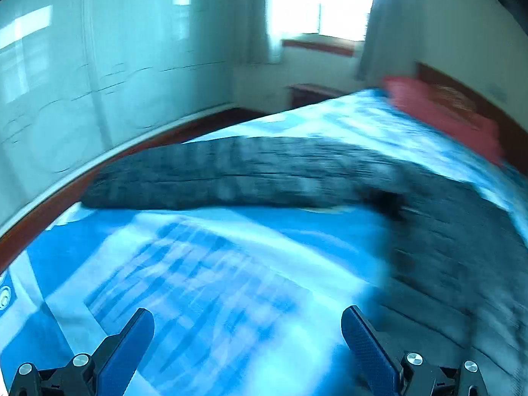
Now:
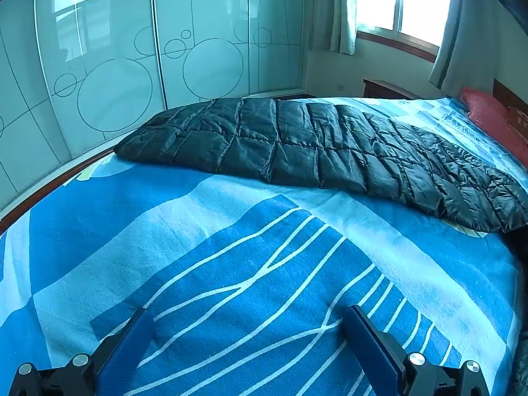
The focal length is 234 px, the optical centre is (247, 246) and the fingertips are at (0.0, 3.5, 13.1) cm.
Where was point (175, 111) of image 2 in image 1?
[116, 164]
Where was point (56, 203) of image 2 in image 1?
[47, 243]
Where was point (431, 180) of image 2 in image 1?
[289, 181]
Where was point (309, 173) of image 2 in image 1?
[201, 198]
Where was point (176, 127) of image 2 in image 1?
[118, 181]
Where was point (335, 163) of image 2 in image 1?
[215, 188]
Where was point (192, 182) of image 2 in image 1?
[129, 217]
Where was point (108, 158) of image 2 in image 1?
[77, 207]
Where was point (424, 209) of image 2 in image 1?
[278, 204]
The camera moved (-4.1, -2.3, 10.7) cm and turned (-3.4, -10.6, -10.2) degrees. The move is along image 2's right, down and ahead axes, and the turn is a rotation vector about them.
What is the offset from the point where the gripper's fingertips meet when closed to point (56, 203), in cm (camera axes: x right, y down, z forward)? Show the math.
Match in image 1: (47, 243)
Lens distortion: too large to triangulate
Depth ~ 14.7 cm
Right of the camera ~ -16.3 cm
Down from the camera ~ -3.6 cm
From the fingertips = (right, down, depth) - fingertips = (-16.3, -3.6, 14.7) - (0.0, 3.5, 13.1) = (-16.3, -7.1, 1.6) cm
Between the fingers? no
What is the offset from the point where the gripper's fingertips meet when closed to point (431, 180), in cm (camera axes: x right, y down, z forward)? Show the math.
Match in image 1: (289, 181)
Lens distortion: too large to triangulate
Depth ~ 14.3 cm
Right of the camera ~ 15.3 cm
Down from the camera ~ -5.5 cm
From the fingertips = (right, down, depth) - fingertips = (15.3, -5.5, 14.3) - (0.0, 3.5, 13.1) = (15.3, -9.0, 1.2) cm
Between the fingers? no
